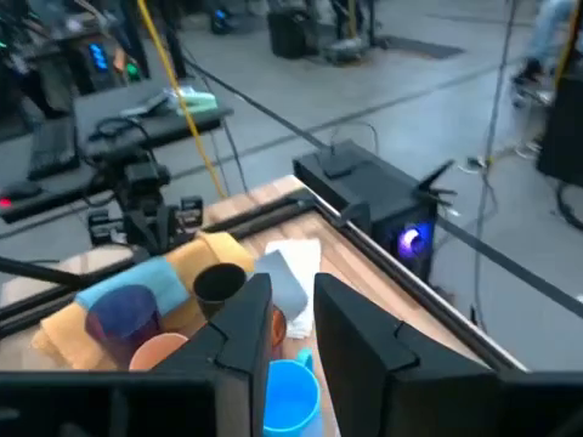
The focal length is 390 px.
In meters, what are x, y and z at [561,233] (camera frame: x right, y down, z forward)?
(1.381, 0.078, 2.128)

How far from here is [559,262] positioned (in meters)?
1.962

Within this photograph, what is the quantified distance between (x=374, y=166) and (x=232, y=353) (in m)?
1.447

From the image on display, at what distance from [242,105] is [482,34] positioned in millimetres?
3373

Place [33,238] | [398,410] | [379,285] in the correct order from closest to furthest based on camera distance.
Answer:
1. [398,410]
2. [379,285]
3. [33,238]

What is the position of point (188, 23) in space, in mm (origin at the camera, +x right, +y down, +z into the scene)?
(-1848, -3494, 6951)

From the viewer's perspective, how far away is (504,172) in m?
2.666

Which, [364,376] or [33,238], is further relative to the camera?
[33,238]

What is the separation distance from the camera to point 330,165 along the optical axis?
1.497 meters

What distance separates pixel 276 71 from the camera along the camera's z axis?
5210 millimetres

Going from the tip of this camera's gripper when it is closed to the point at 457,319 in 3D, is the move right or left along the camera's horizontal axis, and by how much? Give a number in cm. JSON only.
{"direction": "right", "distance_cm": 26.3}

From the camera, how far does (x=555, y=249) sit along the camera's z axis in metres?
2.042

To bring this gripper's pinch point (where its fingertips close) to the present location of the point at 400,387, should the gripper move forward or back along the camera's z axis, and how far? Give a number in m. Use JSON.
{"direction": "back", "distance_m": 0.047}

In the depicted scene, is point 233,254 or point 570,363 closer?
point 233,254

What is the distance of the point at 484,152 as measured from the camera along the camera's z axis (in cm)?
293.2

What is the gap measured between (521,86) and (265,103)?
2.349 metres

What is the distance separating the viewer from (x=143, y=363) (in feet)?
1.523

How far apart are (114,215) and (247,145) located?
102.34 inches

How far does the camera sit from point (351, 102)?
13.192 ft

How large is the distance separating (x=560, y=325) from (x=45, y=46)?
3.909m

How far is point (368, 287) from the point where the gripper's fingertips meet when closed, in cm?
66.6

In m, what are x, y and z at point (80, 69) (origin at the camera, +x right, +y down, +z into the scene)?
(-1.821, -1.286, 3.268)

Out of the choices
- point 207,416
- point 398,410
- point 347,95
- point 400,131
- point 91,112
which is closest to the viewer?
point 207,416

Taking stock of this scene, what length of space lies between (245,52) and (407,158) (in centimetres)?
395.9

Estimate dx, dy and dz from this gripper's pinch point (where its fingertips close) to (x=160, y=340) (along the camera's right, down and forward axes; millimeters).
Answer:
(-163, 131, 366)

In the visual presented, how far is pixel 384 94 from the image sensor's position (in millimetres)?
4108

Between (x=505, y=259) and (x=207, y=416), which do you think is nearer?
(x=207, y=416)
